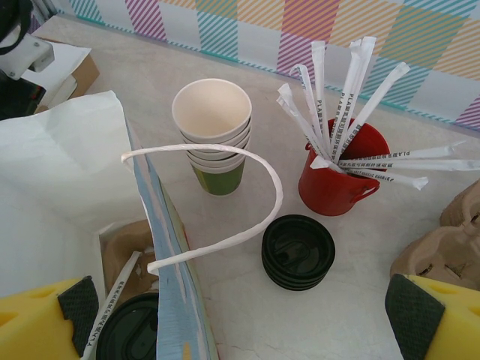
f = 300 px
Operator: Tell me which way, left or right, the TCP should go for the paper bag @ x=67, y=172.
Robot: Left.
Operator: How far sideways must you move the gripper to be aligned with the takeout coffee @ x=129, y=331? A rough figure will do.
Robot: Left: 10 cm.
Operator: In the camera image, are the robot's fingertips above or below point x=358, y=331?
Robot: Above.
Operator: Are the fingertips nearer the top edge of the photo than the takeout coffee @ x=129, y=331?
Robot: Yes.
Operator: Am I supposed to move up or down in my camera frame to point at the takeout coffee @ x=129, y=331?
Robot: Down.
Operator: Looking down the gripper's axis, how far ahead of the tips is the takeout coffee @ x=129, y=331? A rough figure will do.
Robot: 11 cm.
